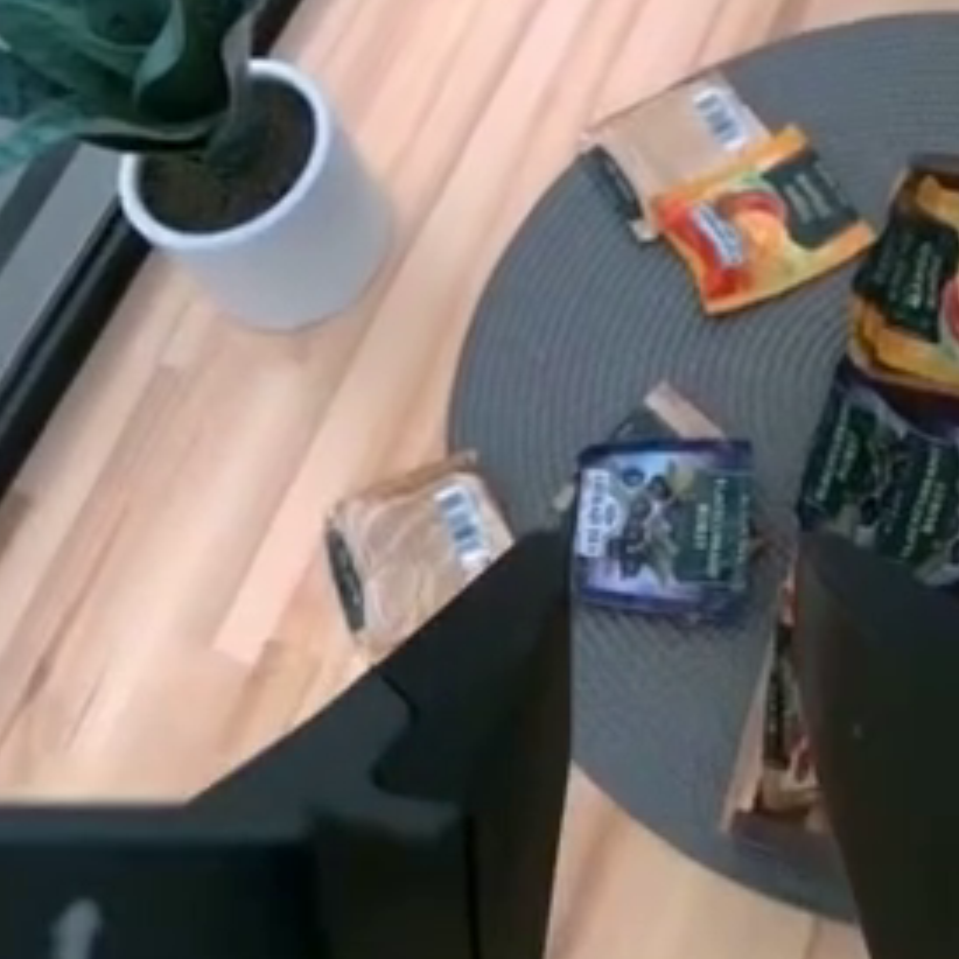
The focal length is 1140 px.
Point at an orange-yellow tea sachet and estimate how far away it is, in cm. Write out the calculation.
Position in the image: (764, 225)
Edge pixels: (687, 263), (835, 184)
Size in pixels = √((835 - 687)² + (263 - 184)²) = 168 px
Real size ≈ 7.2 cm
Depth = focal length × real size / size in pixels = 1140 × 7.2 / 168 = 48.9 cm
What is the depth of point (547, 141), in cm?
52.3
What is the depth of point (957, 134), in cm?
47.6
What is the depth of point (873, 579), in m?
0.09
